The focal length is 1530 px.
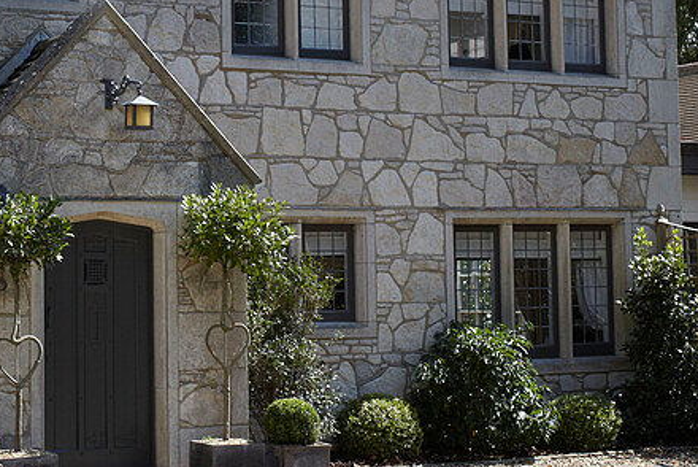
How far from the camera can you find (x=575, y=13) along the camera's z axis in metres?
16.3

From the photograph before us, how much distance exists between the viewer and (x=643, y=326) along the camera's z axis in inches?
620

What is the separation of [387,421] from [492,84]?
369cm

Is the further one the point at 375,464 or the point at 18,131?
the point at 375,464

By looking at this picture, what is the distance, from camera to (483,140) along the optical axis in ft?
50.2

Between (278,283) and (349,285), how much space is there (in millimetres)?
1440

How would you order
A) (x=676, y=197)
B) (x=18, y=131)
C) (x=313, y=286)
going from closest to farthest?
1. (x=18, y=131)
2. (x=313, y=286)
3. (x=676, y=197)

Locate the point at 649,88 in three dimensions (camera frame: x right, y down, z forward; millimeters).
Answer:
(3116, -1525, 16374)

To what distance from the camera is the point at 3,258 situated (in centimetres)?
1105

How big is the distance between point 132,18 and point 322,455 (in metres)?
4.35

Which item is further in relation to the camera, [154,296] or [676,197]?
[676,197]

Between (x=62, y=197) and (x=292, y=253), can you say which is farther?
(x=292, y=253)

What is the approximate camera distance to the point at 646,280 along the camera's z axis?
15702 mm

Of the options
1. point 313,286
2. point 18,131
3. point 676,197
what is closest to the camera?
point 18,131

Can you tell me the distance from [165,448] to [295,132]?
3469 millimetres

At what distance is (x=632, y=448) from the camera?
1523cm

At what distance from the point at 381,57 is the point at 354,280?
7.04ft

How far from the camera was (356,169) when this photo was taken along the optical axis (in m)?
14.6

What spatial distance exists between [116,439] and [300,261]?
2.55 metres

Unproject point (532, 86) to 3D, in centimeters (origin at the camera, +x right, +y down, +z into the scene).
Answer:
(183, -148, 1565)

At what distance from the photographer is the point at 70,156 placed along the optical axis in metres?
11.7

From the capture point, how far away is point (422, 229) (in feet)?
49.0

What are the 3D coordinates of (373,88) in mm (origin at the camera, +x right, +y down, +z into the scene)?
(233, -1389, 14727)
